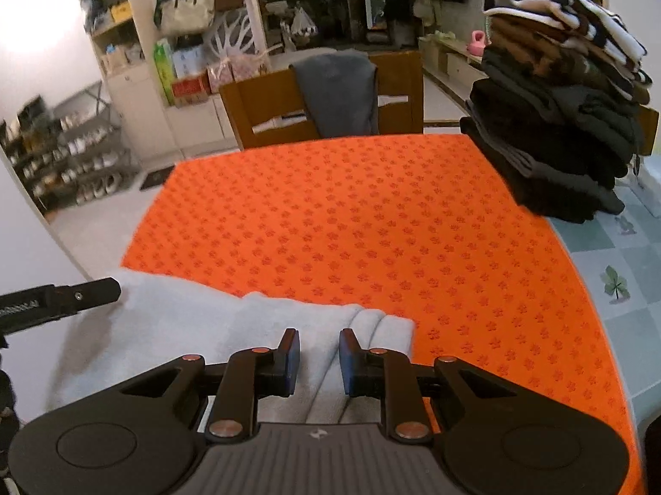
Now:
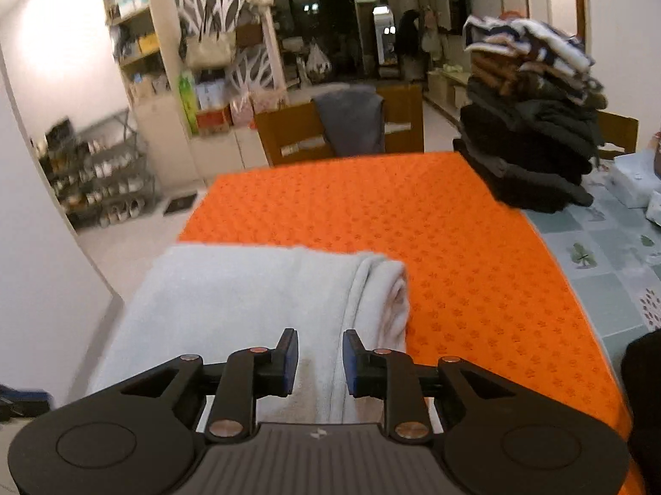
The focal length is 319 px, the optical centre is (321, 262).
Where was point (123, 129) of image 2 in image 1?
[96, 103]
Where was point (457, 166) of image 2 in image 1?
[468, 155]
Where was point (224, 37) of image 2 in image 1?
[202, 1]
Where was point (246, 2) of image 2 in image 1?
out of view
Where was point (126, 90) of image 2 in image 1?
[99, 62]
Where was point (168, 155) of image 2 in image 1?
[143, 127]
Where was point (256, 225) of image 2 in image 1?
[216, 234]
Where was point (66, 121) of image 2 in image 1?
[38, 99]
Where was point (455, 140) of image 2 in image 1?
[463, 119]
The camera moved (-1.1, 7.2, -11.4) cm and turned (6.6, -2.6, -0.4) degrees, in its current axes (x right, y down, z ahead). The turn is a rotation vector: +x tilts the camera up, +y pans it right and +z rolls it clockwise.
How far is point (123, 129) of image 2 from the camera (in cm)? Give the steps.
Match in image 1: (96, 103)
Lens distortion: too large to triangulate
Depth by eye ≈ 206.0 cm
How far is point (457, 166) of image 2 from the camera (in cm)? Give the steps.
Match in image 1: (468, 155)
Lens distortion: too large to triangulate
Depth by eye ≈ 59.4 cm
